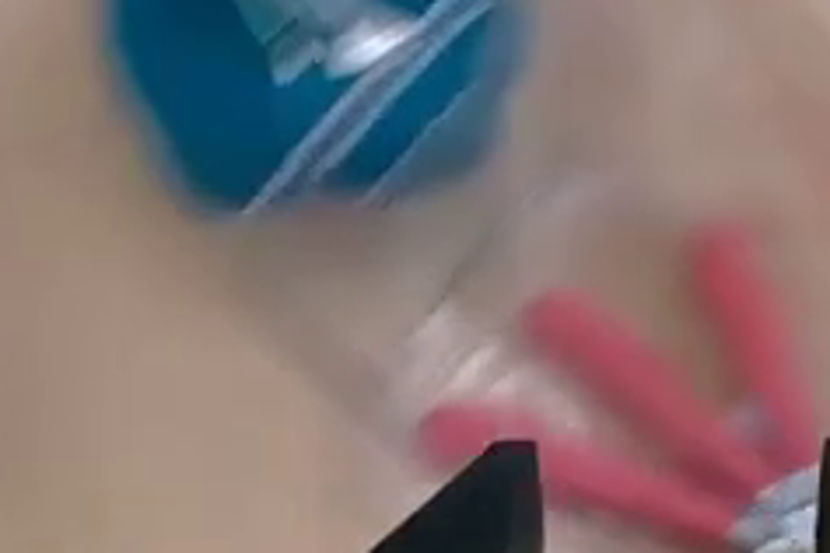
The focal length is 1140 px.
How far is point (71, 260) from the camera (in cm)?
36.9
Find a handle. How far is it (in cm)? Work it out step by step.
Location: (572, 327)
Endpoints: (536, 299), (765, 485)
Span in pixels = √((765 − 536)² + (485 − 299)²) = 295 px
True span ≈ 9.2 cm
Distance from the camera = focal length × true span ÷ span in pixels = 1140 × 9.2 ÷ 295 = 35.6 cm
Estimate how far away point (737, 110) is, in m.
0.433
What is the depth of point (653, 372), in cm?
35.3
